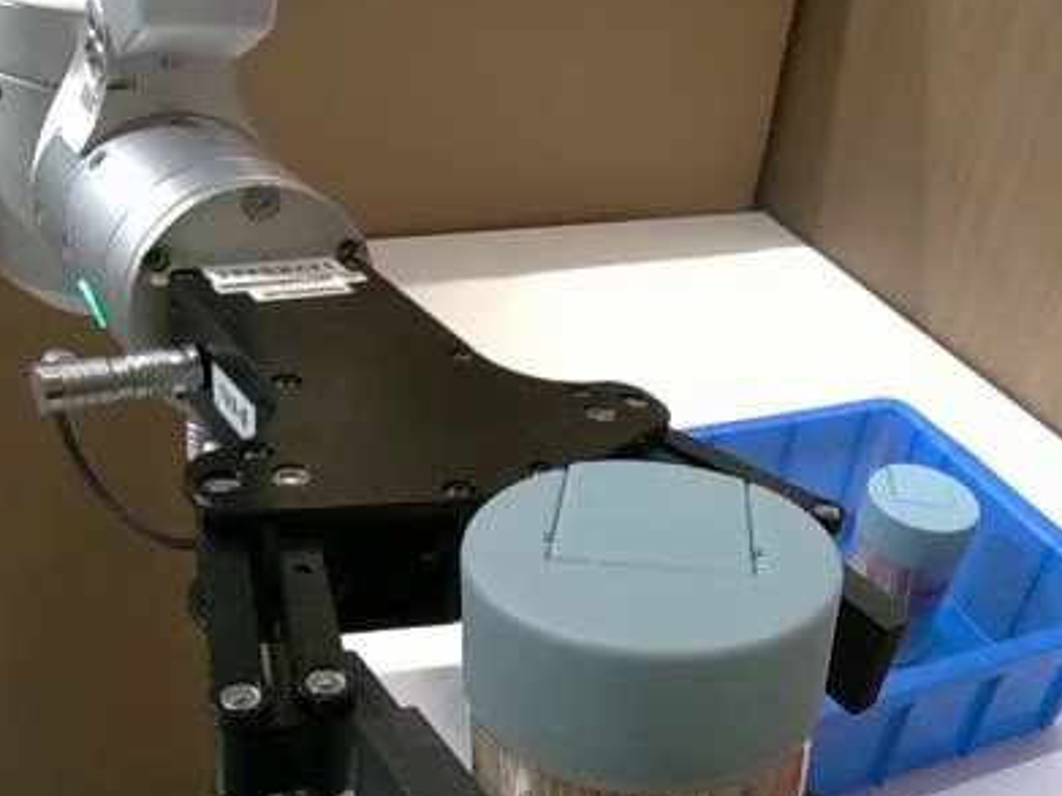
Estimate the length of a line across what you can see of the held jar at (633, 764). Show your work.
True size ≈ 3.6 cm
Endpoints: (473, 764), (808, 764)
Apparent size = 808 - 473 = 335 px
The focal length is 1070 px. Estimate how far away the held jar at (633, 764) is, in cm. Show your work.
Distance from the camera = focal length × true size / apparent size = 1070 × 3.6 / 335 = 11.5 cm
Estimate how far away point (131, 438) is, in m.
0.770
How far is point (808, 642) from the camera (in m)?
0.106
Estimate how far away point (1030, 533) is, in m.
0.481
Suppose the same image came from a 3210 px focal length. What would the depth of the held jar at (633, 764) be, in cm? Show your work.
Distance from the camera = focal length × true size / apparent size = 3210 × 3.6 / 335 = 34.5 cm
